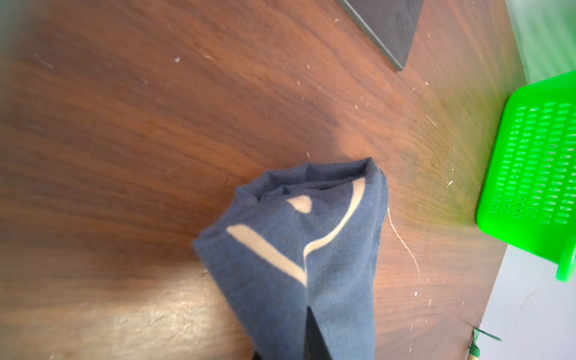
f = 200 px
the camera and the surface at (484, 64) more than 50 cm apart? No
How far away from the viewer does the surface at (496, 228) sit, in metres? 0.292
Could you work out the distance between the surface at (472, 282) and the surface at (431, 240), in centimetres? 26.2
